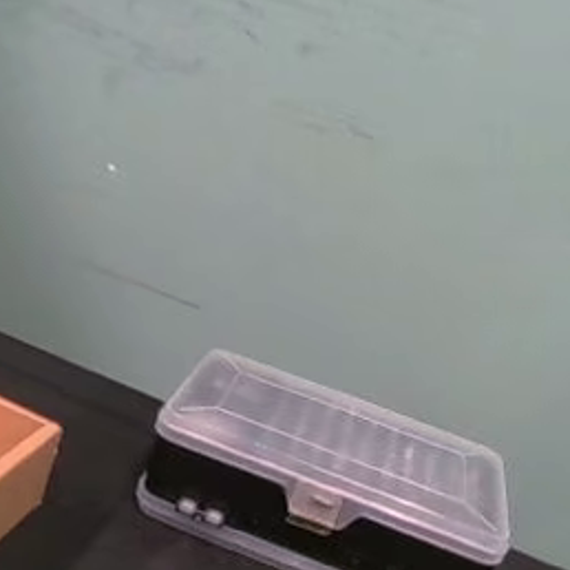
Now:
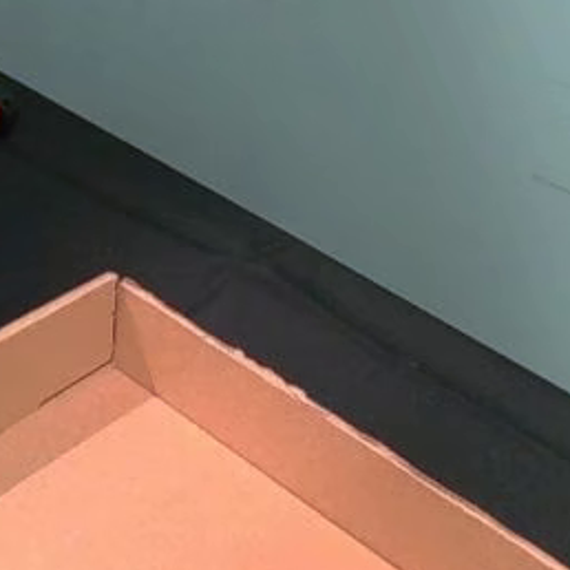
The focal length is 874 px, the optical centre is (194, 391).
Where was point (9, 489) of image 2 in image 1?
out of view
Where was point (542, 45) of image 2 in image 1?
[69, 163]
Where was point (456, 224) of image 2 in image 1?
[30, 308]
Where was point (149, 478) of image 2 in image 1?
out of view
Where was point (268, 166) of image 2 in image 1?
out of view
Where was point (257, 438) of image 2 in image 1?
out of view
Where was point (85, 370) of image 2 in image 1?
out of view
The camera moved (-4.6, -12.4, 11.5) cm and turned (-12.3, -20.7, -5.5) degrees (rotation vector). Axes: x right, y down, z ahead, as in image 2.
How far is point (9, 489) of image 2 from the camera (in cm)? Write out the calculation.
Match in image 1: out of view, so can't triangulate
Depth by eye: about 28.2 cm
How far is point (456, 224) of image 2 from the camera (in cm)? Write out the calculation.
Match in image 1: (30, 308)
Lens distortion: small
With the camera's turn undone = (30, 308) rotated by (12.3, 20.7, 5.5) degrees = (369, 109)
Shift in y = 109 - 224 = -115 px
Pixels from centre = 109 - 391 = -282 px
Depth = (focal length * move down - pixels from centre * move ahead) / shift = (874 * (-12.4) - (-282) * 11.5) / (-115) = (-10837.6 - (-3243)) / (-115) = -7594.6 / (-115) = 66.0 cm
